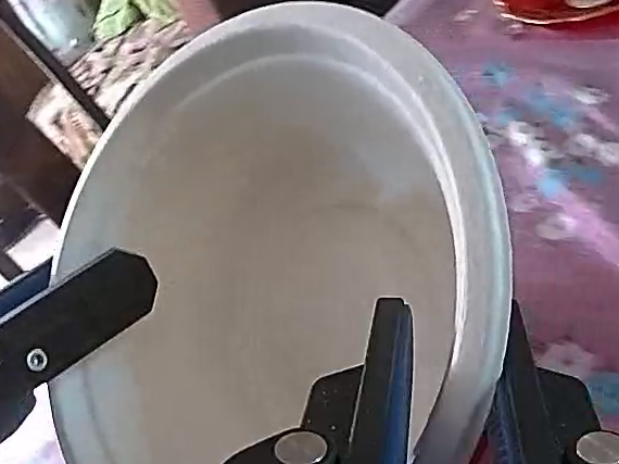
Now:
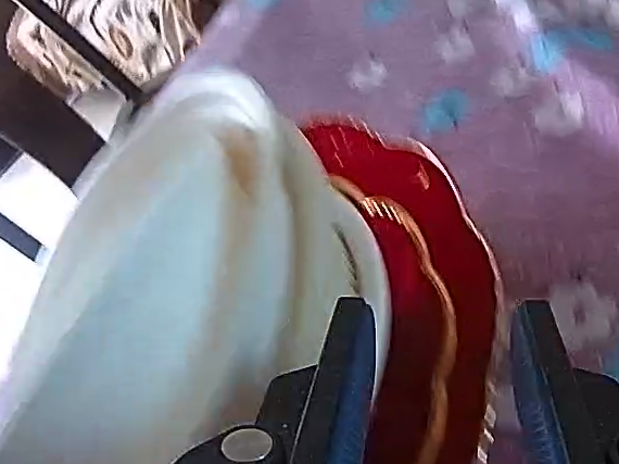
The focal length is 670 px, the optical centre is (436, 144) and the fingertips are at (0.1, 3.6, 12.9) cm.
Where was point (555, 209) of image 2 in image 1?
[549, 292]
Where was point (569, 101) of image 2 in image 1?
[565, 219]
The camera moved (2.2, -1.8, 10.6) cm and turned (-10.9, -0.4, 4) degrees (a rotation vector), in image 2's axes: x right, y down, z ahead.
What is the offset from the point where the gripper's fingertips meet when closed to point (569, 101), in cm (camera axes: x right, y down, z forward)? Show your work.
In image 1: (565, 219)
Lens distortion: small
With the camera's turn undone = (565, 219) rotated by (10.9, 0.4, -4) degrees = (570, 82)
Shift in y = 82 − 101 = -19 px
Pixels from centre = 82 − 144 = -62 px
Depth = (focal length × move down − pixels from centre × move ahead) / shift = (670 × (-1.8) − (-62) × 10.6) / (-19) = (-1206 − (-657.2)) / (-19) = -548.8 / (-19) = 28.9 cm
Right of the camera = (x − centre x) × depth / focal length = (569 − 436) × 28.9 / 670 = 5.7 cm
Down from the camera = (y − centre y) × depth / focal length = (101 − 144) × 28.9 / 670 = -1.9 cm
Offset = (right, down, depth) − fingertips = (5.7, -1.9, 28.9) − (0.1, 3.6, 12.9) = (5.6, -5.5, 16.0) cm
Would closing now pinch that exact spot? no
